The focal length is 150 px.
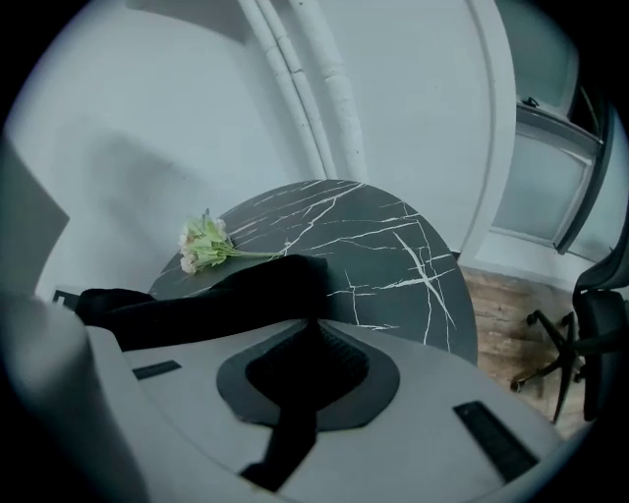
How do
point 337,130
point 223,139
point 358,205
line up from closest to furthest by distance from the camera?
1. point 358,205
2. point 337,130
3. point 223,139

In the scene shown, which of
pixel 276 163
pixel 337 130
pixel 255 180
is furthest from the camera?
pixel 276 163

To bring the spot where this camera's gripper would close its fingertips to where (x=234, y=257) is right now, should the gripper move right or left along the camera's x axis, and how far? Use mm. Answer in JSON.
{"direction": "left", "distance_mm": 158}

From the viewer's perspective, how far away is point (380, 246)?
0.601 feet

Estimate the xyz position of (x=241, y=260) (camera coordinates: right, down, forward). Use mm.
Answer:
(-140, 23, 267)

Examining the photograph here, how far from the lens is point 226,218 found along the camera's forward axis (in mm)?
494

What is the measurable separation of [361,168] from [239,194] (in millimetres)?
558

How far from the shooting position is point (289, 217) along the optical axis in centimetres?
32.1

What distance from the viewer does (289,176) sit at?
86.0 cm

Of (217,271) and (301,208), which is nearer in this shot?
(217,271)

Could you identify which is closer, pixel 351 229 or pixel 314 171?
pixel 351 229

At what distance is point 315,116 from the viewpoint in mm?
445

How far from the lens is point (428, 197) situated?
0.556 meters

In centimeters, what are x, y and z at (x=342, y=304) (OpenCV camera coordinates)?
(2.9, 5.8, 14.8)

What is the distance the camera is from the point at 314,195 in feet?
1.198

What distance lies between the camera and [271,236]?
11.44 inches

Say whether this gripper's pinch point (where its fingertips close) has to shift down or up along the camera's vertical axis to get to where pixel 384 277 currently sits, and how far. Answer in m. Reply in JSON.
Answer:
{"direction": "up", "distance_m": 0.022}

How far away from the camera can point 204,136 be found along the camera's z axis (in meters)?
0.451

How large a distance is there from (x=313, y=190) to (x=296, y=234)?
0.186 m

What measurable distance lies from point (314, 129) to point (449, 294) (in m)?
0.646

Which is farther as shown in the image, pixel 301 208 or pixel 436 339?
pixel 301 208

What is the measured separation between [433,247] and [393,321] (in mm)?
106

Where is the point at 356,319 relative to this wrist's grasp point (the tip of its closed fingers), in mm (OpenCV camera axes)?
(47, 15, 25)

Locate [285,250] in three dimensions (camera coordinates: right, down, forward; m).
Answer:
(-0.048, 0.002, 0.244)

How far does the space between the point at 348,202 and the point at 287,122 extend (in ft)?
2.486

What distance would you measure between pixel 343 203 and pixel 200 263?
334 mm

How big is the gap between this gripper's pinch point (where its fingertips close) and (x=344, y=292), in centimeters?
6.4
